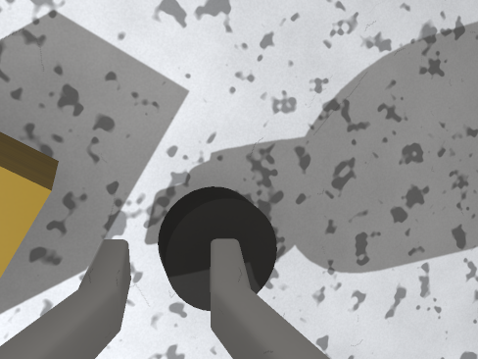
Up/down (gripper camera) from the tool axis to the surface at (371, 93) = Up.
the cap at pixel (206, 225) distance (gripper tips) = 0.6 inches.
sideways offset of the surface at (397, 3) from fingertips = Right: 3.2 inches.
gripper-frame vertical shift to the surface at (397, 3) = Up: 2.4 inches.
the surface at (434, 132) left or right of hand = Right.
